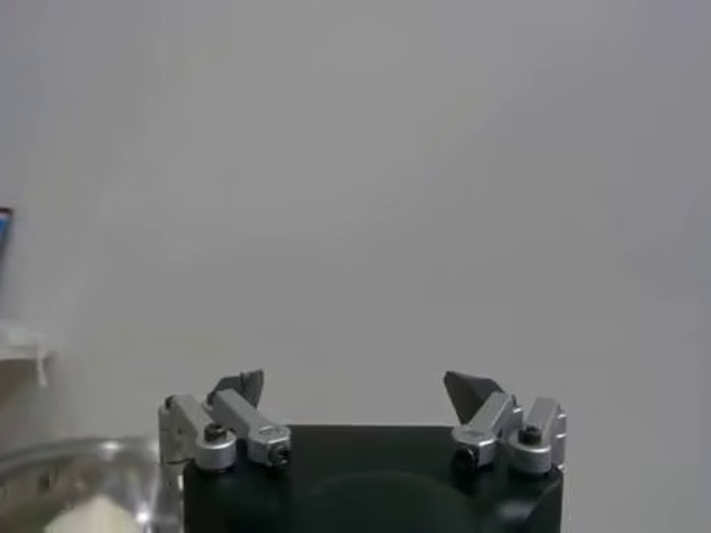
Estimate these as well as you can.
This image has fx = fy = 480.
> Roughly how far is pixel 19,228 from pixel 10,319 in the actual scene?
0.174 m
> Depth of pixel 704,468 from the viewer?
0.468 m
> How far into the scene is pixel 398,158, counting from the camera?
0.634 m
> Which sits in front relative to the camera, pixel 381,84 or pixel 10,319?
pixel 381,84
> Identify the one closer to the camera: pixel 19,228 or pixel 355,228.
pixel 355,228
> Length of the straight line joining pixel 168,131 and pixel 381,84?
0.374 m
